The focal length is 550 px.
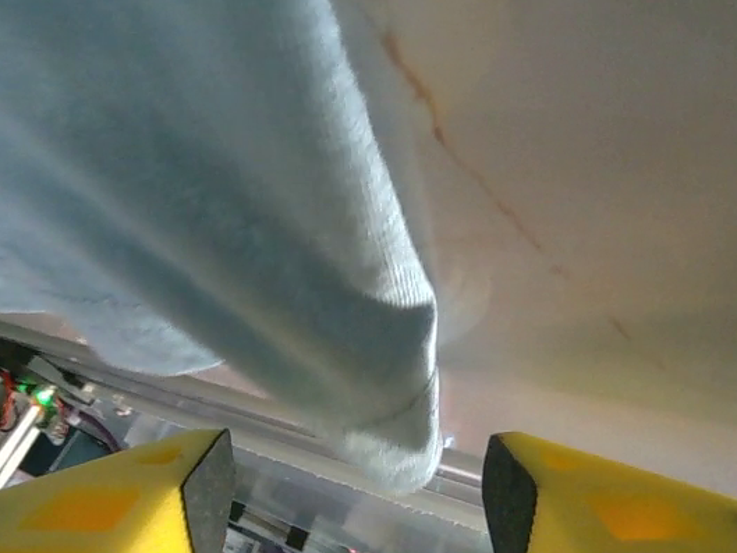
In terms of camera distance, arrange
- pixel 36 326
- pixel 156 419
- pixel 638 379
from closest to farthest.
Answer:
pixel 638 379
pixel 36 326
pixel 156 419

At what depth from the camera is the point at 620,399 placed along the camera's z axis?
92 millimetres

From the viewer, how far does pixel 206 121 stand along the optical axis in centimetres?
6.6

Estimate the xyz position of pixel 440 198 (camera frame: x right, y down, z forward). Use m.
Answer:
(0.008, -0.009, 0.065)

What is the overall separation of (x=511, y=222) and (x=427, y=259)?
1.7cm

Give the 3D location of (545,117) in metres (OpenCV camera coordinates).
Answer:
(0.016, -0.014, 0.050)

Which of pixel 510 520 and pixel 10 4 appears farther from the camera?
pixel 510 520

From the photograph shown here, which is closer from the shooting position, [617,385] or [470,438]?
[617,385]

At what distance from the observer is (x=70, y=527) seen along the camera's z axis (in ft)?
0.204

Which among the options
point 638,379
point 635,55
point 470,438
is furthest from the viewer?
point 470,438

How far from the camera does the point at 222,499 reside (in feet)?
0.290

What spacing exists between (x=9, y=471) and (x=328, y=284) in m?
0.422

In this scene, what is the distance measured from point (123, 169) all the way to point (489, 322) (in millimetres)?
59

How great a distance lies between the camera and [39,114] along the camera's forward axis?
0.243 ft

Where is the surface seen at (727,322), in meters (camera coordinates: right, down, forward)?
(0.042, 0.005, 0.064)

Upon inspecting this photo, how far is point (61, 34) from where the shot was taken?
2.45 inches

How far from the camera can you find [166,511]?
65 mm

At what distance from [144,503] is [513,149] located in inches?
2.32

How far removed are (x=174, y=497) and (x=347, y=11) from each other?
6.0cm

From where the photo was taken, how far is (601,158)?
5.1 centimetres

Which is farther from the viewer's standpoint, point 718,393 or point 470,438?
point 470,438

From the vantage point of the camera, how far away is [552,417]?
11.0 cm
